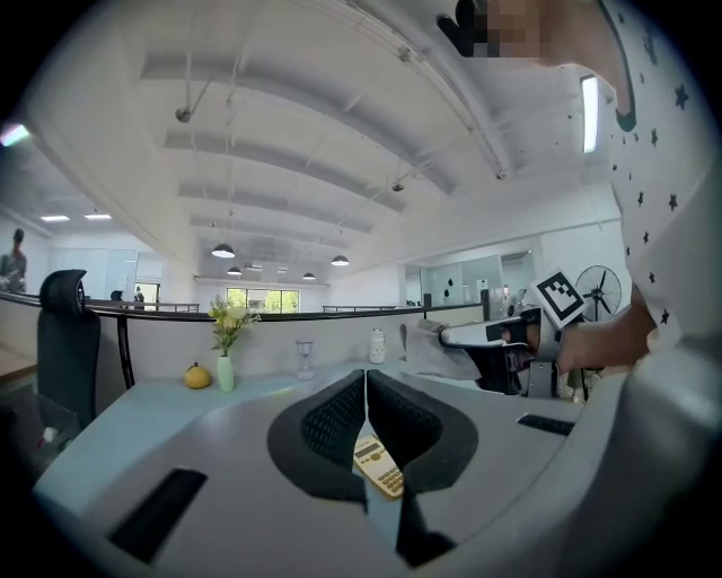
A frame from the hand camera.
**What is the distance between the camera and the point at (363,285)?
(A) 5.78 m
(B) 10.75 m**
(A)

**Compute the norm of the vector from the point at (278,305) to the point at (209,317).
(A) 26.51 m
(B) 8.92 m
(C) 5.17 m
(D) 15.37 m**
(C)

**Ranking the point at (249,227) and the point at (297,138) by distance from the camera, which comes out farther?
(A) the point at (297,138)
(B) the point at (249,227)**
(B)

